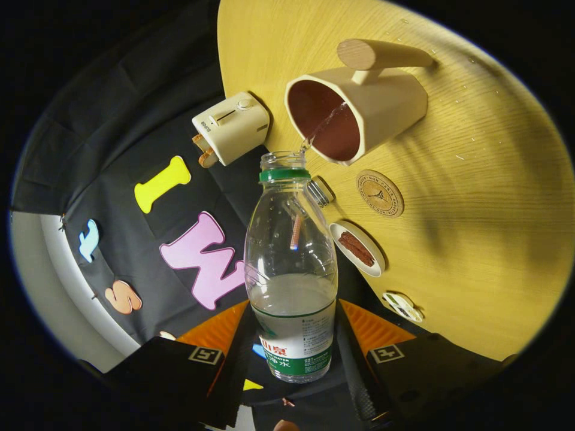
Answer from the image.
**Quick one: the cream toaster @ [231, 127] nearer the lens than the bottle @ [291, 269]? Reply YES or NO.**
NO

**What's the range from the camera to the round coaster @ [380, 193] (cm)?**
28.3

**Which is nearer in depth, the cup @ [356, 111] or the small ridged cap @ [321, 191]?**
cup

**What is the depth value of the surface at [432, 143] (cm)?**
14.8

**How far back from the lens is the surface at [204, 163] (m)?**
0.460

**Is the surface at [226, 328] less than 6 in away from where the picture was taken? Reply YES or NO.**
YES

